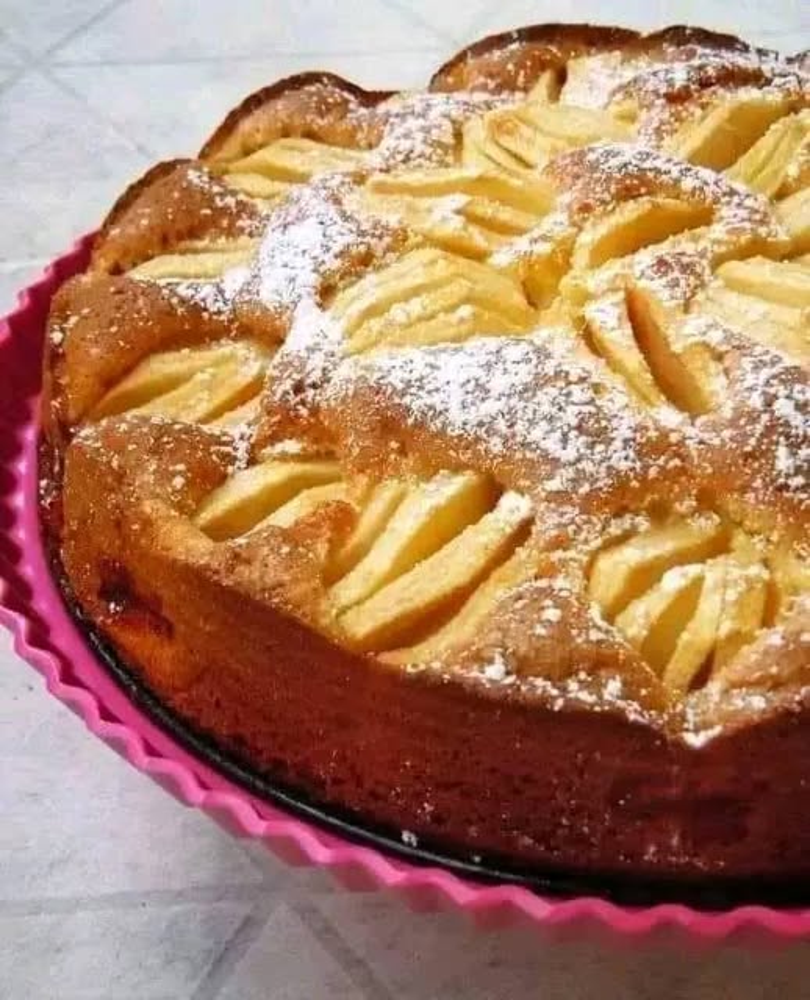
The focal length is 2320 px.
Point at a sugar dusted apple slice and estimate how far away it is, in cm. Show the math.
Position in the image: (430, 302)
Endpoints: (332, 311), (523, 296)
Apparent span = √((523 − 332)² + (311 − 296)²) = 192 px
True span ≈ 5.5 cm
Distance = focal length × true span / apparent span = 2320 × 5.5 / 192 = 66.5 cm
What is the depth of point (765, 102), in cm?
73.8
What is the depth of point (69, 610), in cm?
67.4
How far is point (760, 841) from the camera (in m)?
0.598
